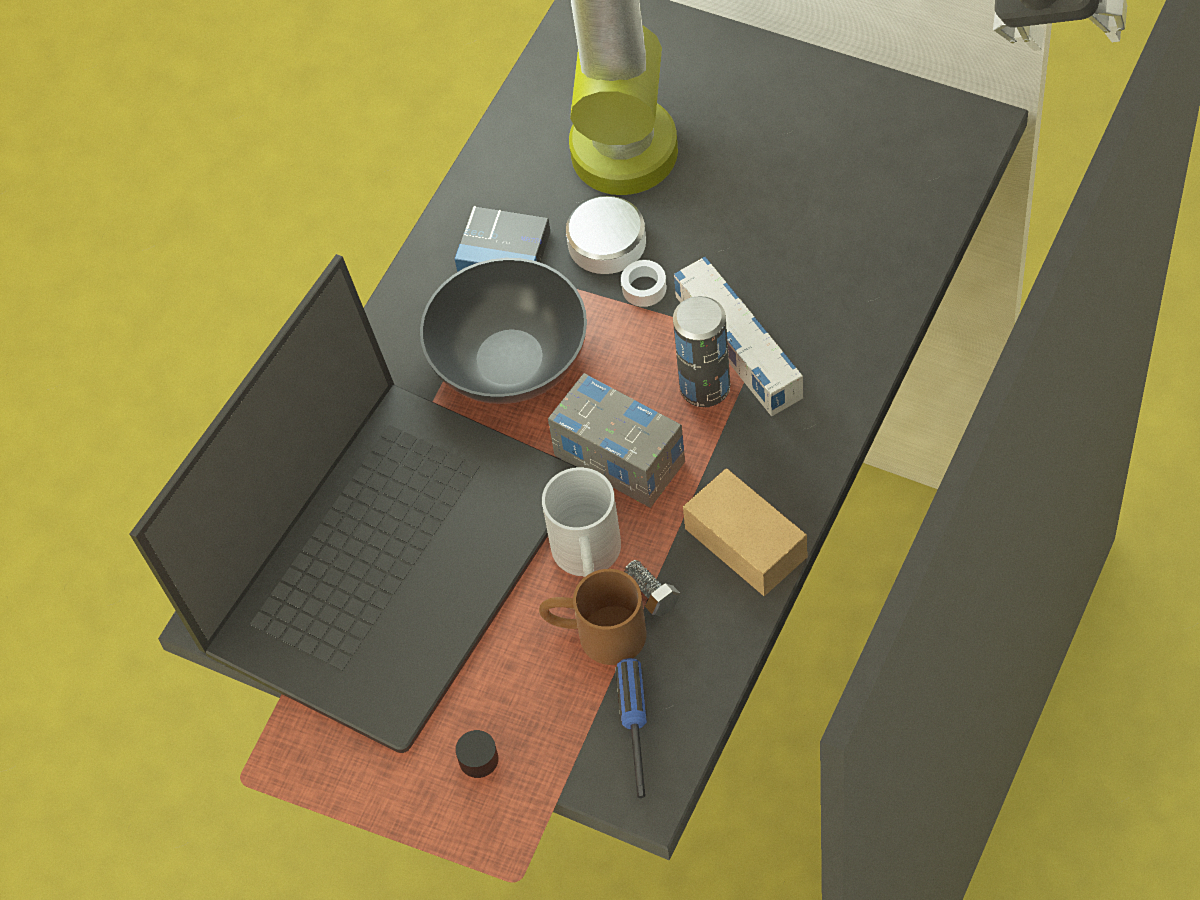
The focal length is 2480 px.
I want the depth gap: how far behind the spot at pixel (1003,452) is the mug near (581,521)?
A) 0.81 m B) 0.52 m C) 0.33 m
C
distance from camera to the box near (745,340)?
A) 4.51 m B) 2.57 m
B
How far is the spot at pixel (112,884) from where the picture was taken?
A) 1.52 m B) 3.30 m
B
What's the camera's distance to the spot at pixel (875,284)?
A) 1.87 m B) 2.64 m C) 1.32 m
B
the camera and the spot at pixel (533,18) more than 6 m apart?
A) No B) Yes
A
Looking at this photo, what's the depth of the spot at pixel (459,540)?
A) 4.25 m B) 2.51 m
B
